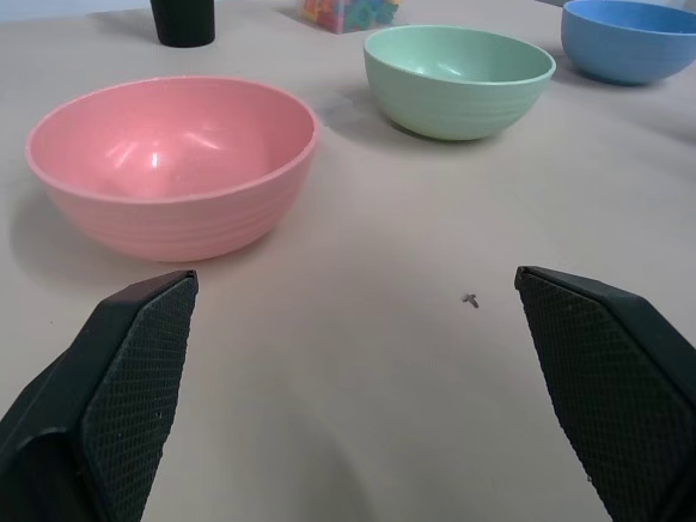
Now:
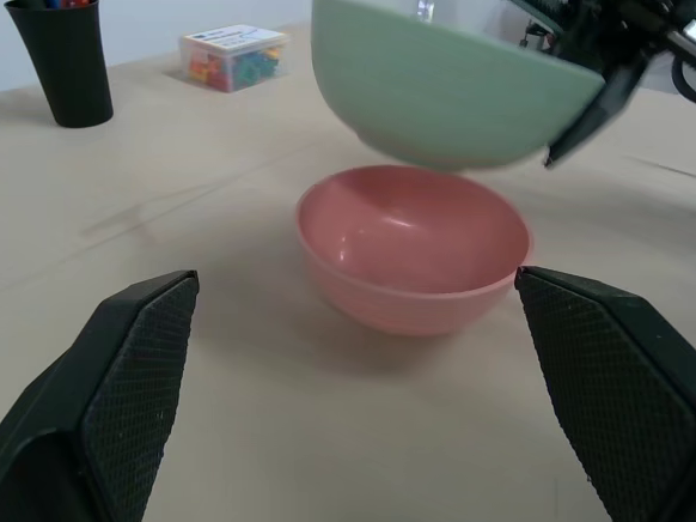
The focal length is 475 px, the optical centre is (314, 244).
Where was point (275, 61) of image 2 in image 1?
[394, 7]
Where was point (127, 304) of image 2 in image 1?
on the gripper
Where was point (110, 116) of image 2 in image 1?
[211, 40]
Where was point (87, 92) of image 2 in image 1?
[191, 11]
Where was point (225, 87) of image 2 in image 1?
[334, 28]
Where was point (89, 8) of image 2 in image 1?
out of view
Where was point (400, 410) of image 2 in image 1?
[429, 386]
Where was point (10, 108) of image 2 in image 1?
[123, 25]
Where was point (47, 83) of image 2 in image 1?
out of view
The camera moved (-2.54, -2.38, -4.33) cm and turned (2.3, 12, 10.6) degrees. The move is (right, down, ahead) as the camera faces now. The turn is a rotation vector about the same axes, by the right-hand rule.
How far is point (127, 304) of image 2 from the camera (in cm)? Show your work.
Match in image 1: it moves with the camera, so can't triangulate
Estimated depth ≈ 7.6 cm
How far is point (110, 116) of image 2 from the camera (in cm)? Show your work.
Match in image 1: (211, 40)
Lens distortion: small
With the camera's turn undone = (211, 40) rotated by (-2.3, -12, -10.6) degrees = (66, 80)
Disparity in x = 66 − 110 = -44 px
Pixels from centre = 66 − 314 = -248 px
Depth = (focal length × move right − pixels from centre × move ahead) / disparity = (475 × (-2.54) − (-248) × (-4.33)) / (-44) = (-1206.5 − 1073.84) / (-44) = -2280.34 / (-44) = 51.8 cm
